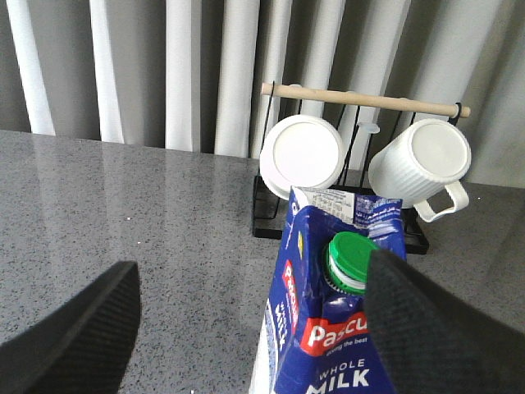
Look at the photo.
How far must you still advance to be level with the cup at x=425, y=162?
30.3 centimetres
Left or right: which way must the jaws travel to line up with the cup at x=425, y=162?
Right
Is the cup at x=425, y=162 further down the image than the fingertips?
No
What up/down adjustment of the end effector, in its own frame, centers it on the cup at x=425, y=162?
Down: 5.9 centimetres
